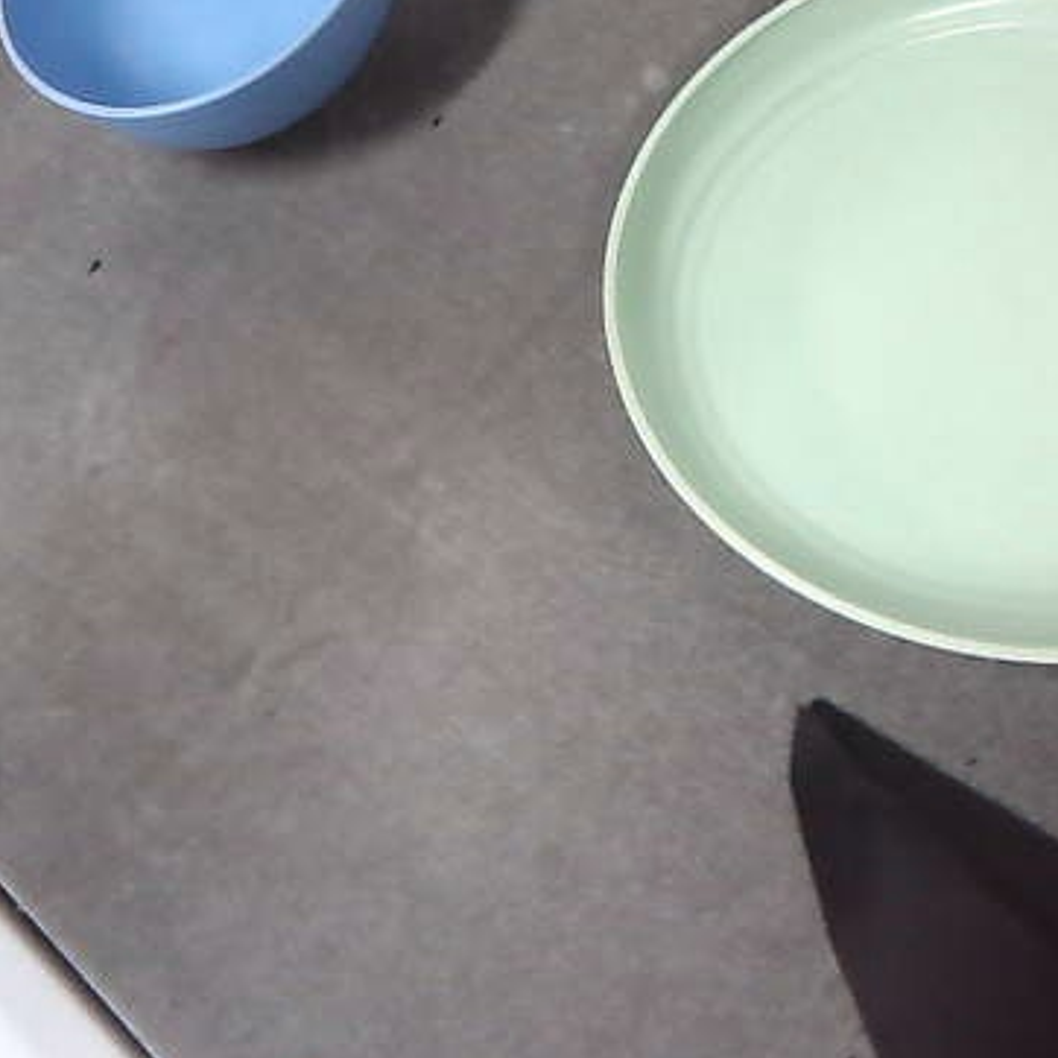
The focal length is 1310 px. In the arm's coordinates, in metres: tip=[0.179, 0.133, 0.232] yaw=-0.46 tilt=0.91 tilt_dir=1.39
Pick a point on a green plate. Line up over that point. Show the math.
Green plate: at (957, 282)
Going straight down, the gripper lands at: (691, 984)
Gap right in the image ≈ 0.085 m
Gap up in the image ≈ 0.166 m
Image right, in the arm's axes = (cos(yaw), sin(yaw)) = (cos(-0.46), sin(-0.46)) = (0.896, -0.444)
Image up, in the arm's axes = (-sin(yaw), cos(yaw)) = (0.444, 0.896)
Move = gap right × image right + gap up × image up = 0.085 × (0.896, -0.444) + 0.166 × (0.444, 0.896) = (0.150, 0.111) m
Goal = tip + move = (0.179, 0.133) + (0.150, 0.111) = (0.329, 0.244) m
Length of the move = √(0.150² + 0.111²) = 0.187 m
Lined up already (within 0.02 m)? 0.187 ≥ 0.02, so no
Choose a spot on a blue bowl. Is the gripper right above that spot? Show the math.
Blue bowl: at (197, 13)
Going straight down, the gripper lands at: (691, 984)
Gap right in the image ≈ -0.136 m
Gap up in the image ≈ 0.312 m
Image right, in the arm's axes = (cos(yaw), sin(yaw)) = (cos(-0.46), sin(-0.46)) = (0.896, -0.444)
Image up, in the arm's axes = (-sin(yaw), cos(yaw)) = (0.444, 0.896)
Move = gap right × image right + gap up × image up = -0.136 × (0.896, -0.444) + 0.312 × (0.444, 0.896) = (0.017, 0.340) m
Goal = tip + move = (0.179, 0.133) + (0.017, 0.340) = (0.196, 0.473) m
Length of the move = √(0.017² + 0.340²) = 0.340 m
Lined up (within 0.02 m)? 0.340 ≥ 0.02, so no
